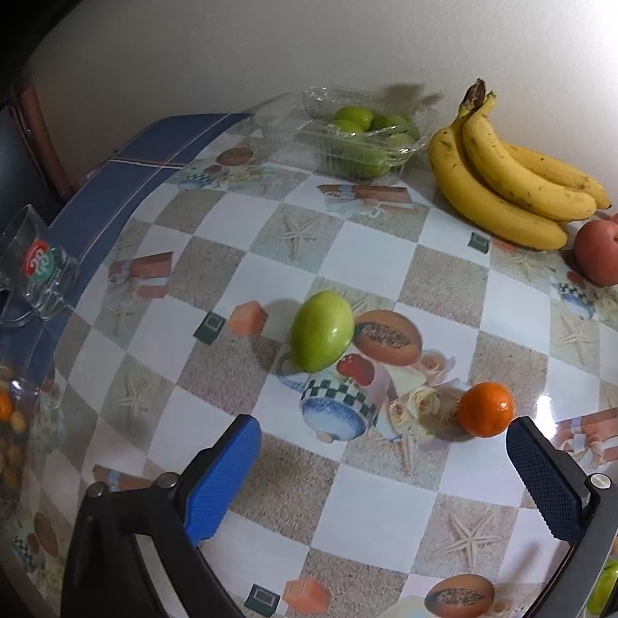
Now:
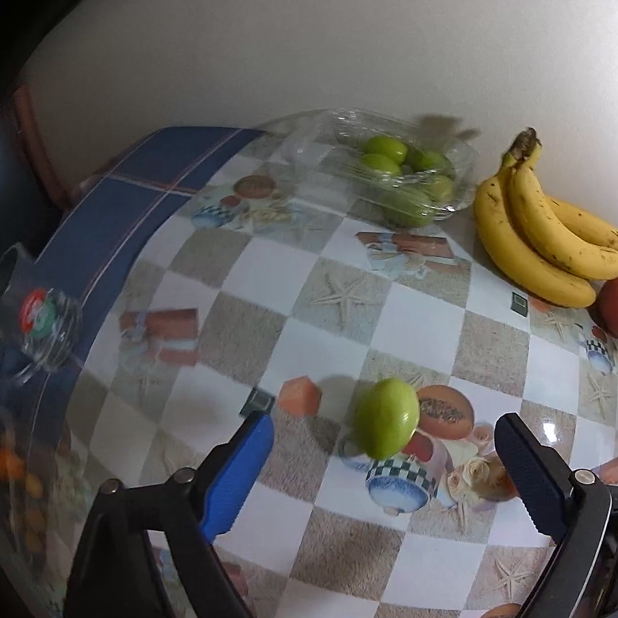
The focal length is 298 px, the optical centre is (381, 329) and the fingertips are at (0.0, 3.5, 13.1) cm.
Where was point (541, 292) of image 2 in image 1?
[503, 232]
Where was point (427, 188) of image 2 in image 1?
[384, 140]
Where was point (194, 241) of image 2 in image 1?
[177, 200]
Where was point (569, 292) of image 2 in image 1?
[534, 231]
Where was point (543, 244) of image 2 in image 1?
[499, 182]
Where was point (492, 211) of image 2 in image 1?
[446, 156]
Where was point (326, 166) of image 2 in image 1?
[296, 131]
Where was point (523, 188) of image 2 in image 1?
[474, 132]
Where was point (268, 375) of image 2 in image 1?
[223, 301]
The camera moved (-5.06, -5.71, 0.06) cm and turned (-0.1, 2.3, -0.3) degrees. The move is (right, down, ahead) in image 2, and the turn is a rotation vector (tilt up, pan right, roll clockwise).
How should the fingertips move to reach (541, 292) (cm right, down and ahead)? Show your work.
Same point in image 1: (503, 232)
Lens distortion: too large to triangulate
Depth by eye ≈ 26.2 cm
Right of the camera ≈ 15.8 cm
Down from the camera ≈ -3.7 cm
From the fingertips = (right, down, depth) − fingertips = (15.8, -3.7, 26.2) − (0.0, 3.5, 13.1) = (15.8, -7.2, 13.1) cm
Between the fingers? no
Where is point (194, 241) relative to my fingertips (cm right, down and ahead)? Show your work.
Same point in image 1: (177, 200)
Lens distortion: too large to triangulate
Depth by eye ≈ 23.7 cm
Right of the camera ≈ -18.0 cm
Down from the camera ≈ -8.5 cm
From the fingertips = (right, down, depth) − fingertips = (-18.0, -8.5, 23.7) − (0.0, 3.5, 13.1) = (-18.0, -12.0, 10.6) cm
Between the fingers? no
